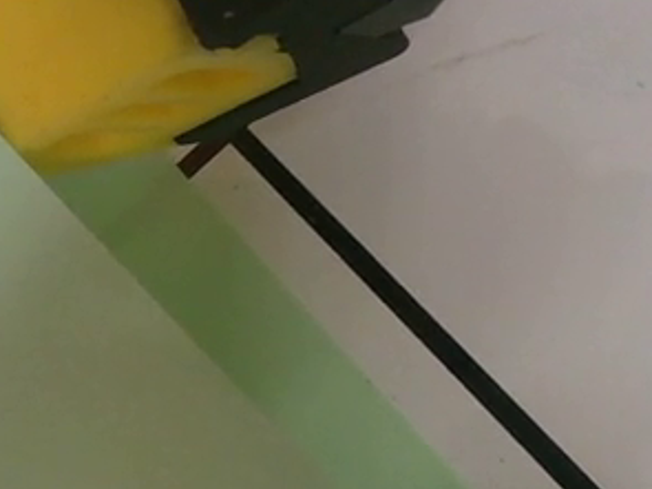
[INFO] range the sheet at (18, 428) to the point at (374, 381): 0.05 m.
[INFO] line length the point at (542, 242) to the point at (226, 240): 0.05 m.
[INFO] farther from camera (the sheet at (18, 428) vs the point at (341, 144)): The point at (341, 144).
